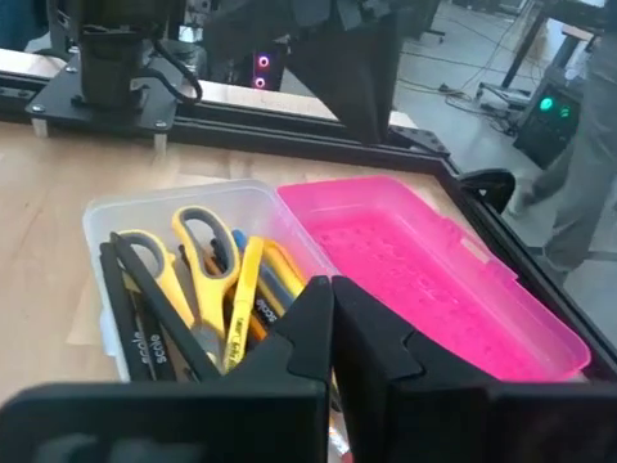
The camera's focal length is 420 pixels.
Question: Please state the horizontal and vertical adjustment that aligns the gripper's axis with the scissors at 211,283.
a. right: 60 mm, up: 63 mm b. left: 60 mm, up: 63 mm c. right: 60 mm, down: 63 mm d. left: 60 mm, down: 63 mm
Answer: d

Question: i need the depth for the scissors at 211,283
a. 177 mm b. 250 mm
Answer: b

